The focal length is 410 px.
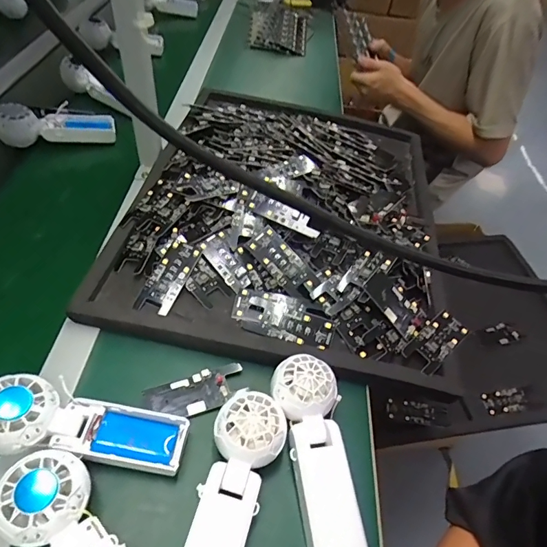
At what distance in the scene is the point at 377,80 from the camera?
33.86 inches

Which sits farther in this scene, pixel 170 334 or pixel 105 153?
pixel 105 153

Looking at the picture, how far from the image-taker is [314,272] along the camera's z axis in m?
0.507

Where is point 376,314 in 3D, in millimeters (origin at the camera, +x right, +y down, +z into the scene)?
(121, 48, 481)

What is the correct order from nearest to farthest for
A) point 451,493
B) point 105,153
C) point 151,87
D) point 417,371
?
point 451,493, point 417,371, point 151,87, point 105,153

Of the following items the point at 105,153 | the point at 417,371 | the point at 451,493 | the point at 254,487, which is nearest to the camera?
the point at 254,487

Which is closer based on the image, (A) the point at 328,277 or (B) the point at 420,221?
(A) the point at 328,277

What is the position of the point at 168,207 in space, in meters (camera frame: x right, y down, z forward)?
(-0.134, -0.085, 0.527)

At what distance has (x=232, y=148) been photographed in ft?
2.054

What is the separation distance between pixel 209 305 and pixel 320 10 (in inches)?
42.08

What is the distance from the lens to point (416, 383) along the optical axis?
0.430m

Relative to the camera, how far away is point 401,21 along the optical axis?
1502mm

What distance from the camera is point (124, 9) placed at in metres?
0.479

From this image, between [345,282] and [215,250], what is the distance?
6.49 inches

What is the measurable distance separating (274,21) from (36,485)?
1152 mm

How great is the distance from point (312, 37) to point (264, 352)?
3.326ft

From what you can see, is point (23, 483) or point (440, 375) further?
point (440, 375)

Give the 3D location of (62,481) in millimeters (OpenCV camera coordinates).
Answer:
(-157, 155, 306)

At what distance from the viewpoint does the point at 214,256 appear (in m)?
0.505

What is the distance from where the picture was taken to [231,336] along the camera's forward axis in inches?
17.29

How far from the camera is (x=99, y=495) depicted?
35.1 centimetres

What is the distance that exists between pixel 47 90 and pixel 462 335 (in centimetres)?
81.1

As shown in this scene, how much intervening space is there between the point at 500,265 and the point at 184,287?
77.8 centimetres
